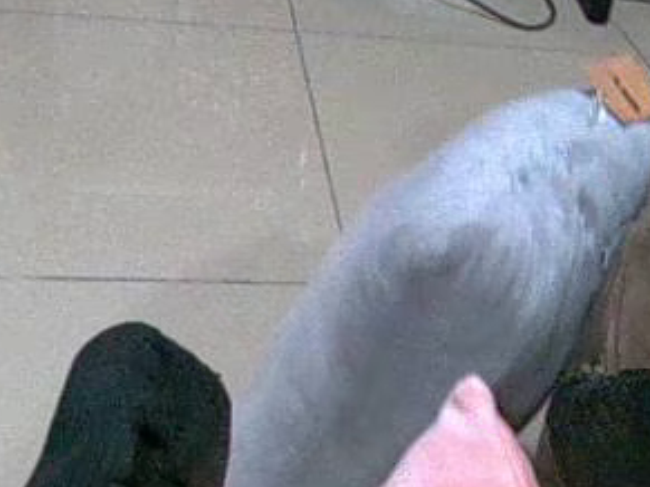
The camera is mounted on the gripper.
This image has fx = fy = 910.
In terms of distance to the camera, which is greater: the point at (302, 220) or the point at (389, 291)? the point at (302, 220)
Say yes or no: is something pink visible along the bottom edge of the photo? Yes, something pink is there.
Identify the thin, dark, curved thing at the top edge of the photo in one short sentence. It looks like a black cable.
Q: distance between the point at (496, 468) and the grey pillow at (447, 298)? about 4 inches
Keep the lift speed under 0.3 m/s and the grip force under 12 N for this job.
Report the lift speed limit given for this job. 0.3 m/s
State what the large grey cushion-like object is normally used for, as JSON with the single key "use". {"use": "resting or cushioning the head or body"}
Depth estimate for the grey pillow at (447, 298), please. about 17 inches
